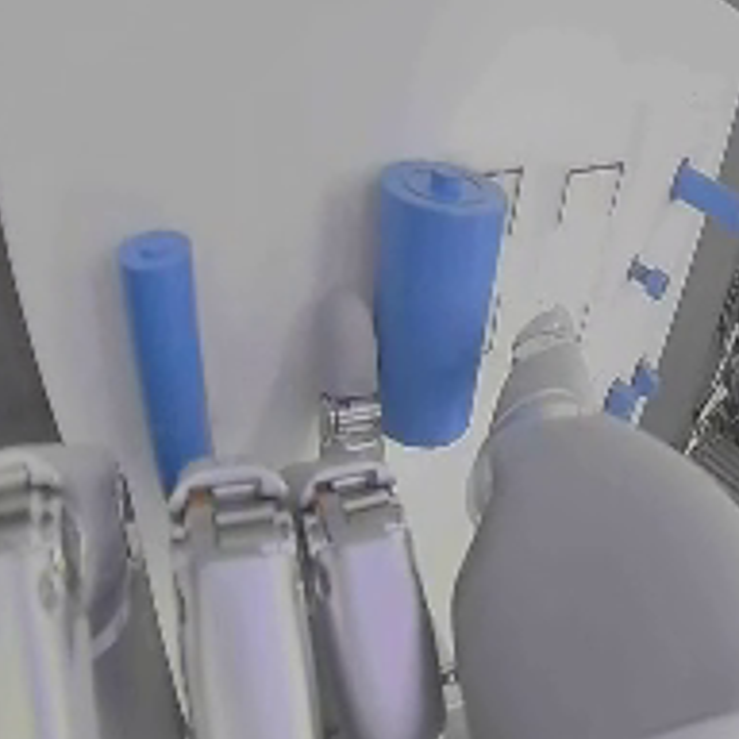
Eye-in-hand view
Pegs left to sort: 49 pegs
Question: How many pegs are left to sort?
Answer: There are 49 pegs left to sort.

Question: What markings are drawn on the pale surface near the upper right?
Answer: Dark, broken rectangular outlines

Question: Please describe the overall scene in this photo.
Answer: A grey robotic hand with several fingers reaches over a pale, flat board. Blue cylinders stand on the board, and a few smaller blue pieces are along its right side. Dark outlines are marked on part of the board.

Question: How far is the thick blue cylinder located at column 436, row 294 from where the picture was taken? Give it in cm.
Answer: 12.0 centimeters.

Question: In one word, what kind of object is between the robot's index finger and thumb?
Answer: Cylinder

